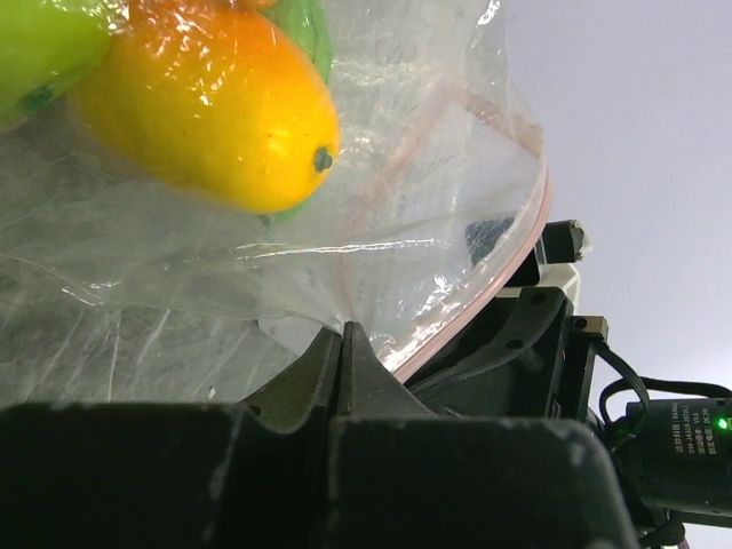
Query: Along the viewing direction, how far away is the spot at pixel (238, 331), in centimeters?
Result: 33cm.
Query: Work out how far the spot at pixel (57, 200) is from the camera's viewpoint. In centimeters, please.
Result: 19cm.
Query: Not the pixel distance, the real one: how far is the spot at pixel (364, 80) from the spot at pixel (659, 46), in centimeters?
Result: 59cm.
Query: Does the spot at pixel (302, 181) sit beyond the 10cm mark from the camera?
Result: Yes.
